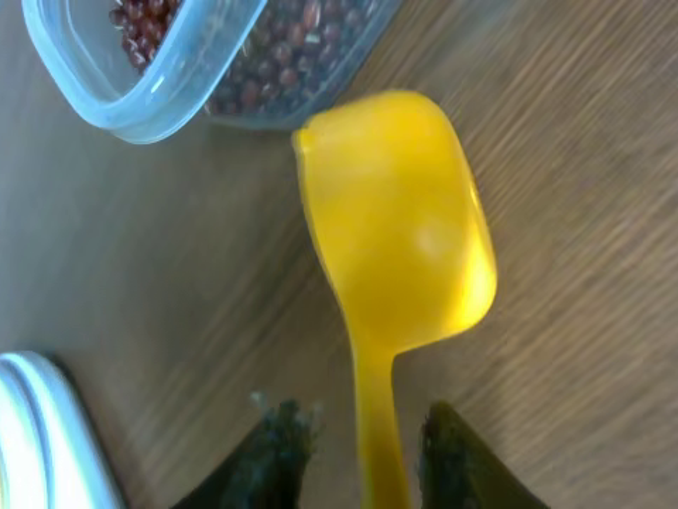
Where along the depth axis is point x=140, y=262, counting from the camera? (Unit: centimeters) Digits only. 26.0
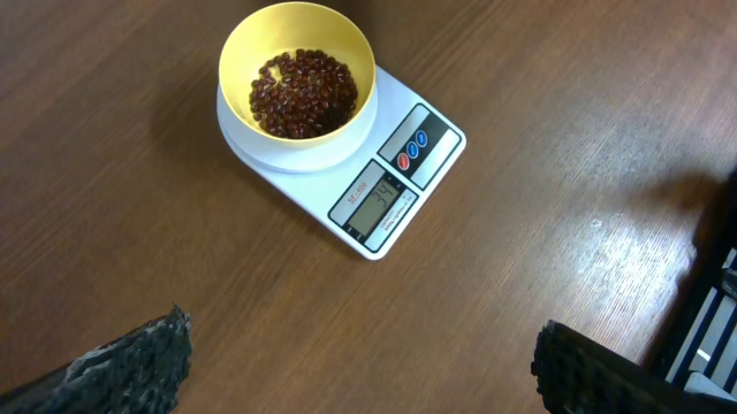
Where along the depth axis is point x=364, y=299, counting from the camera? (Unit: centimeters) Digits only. 33.6
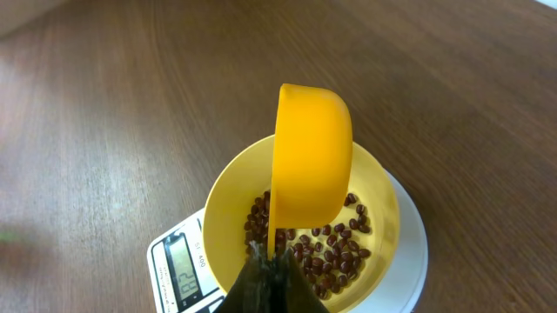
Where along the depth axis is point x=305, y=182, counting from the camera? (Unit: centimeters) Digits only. 10.6
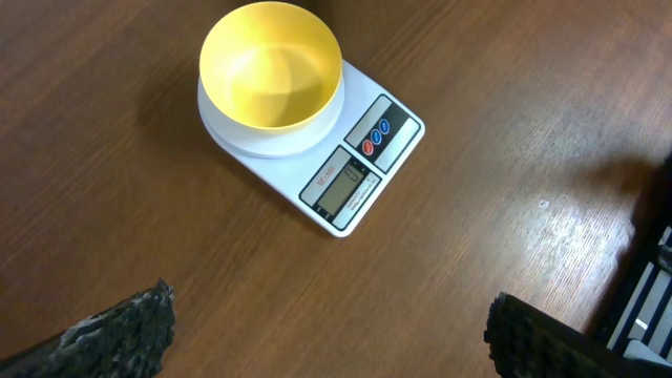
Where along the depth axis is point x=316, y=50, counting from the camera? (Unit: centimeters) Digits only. 32.4
